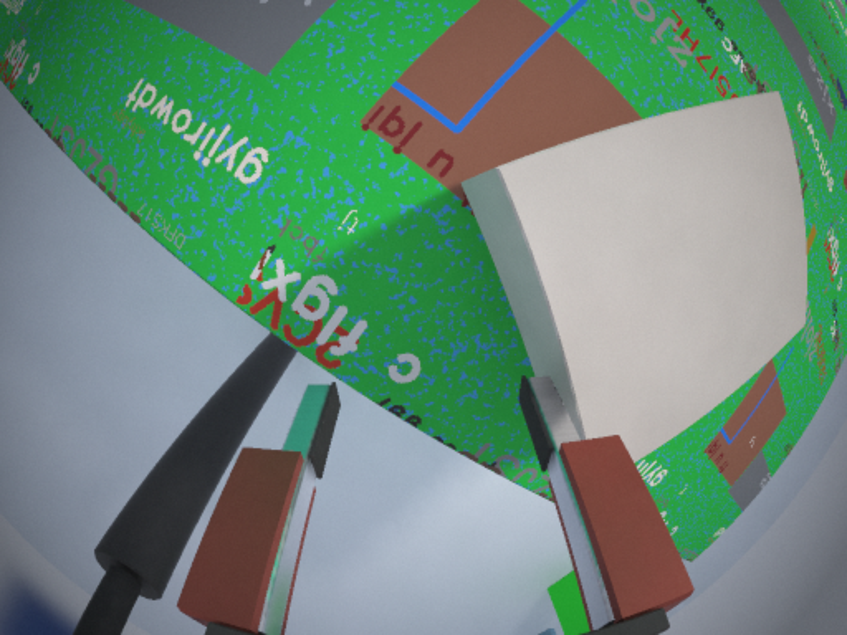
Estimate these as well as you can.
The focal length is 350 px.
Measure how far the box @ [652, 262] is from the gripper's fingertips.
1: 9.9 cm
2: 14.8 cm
1: 9.9 cm
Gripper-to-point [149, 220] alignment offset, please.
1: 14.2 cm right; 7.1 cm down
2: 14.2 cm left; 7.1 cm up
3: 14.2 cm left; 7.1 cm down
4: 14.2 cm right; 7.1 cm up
2: 14.2 cm left; 7.1 cm up
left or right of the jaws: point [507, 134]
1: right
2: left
1: right
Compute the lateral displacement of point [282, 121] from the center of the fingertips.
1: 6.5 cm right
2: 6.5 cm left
2: 6.5 cm left
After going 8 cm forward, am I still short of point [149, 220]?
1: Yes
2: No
2: No
